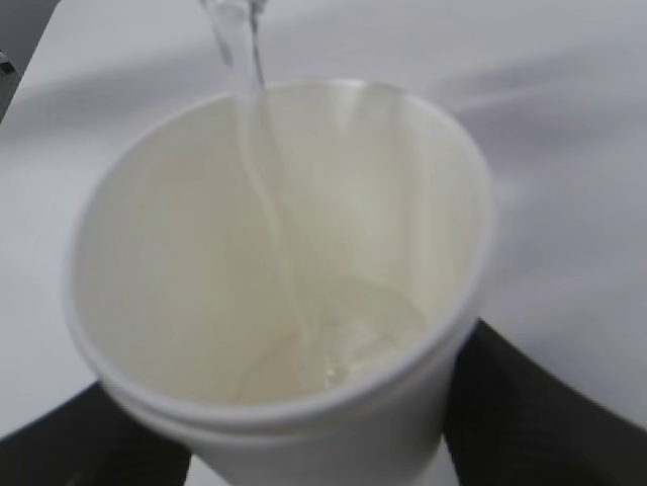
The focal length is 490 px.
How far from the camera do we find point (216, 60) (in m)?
0.417

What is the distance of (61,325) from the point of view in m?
0.253

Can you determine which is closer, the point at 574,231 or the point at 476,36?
the point at 574,231

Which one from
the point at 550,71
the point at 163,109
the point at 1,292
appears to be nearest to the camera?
the point at 1,292

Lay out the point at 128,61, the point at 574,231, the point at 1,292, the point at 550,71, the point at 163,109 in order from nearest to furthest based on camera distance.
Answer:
the point at 574,231 → the point at 1,292 → the point at 550,71 → the point at 163,109 → the point at 128,61

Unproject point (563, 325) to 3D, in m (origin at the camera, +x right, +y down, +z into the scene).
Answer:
(0.098, 0.041, 0.206)

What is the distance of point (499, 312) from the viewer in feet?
0.703

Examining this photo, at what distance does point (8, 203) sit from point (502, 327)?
31.7cm

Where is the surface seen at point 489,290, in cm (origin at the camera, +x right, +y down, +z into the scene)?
(7.3, 2.9, 22.2)

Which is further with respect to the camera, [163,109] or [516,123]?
[163,109]

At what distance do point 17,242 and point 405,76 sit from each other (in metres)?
0.272

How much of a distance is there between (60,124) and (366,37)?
250mm

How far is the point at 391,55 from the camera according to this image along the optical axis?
0.370 m

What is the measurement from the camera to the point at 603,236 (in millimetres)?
231

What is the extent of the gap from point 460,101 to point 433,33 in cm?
9.1

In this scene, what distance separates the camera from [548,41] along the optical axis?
1.132 ft

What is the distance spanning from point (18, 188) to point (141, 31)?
218 mm

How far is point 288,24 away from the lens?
17.14 inches

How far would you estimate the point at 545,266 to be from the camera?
0.740 ft

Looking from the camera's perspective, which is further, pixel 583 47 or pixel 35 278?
pixel 583 47

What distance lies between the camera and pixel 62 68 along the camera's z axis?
46.2 cm

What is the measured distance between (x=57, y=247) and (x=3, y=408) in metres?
0.098

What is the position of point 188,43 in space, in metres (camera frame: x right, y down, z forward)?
(-0.123, -0.163, 0.448)
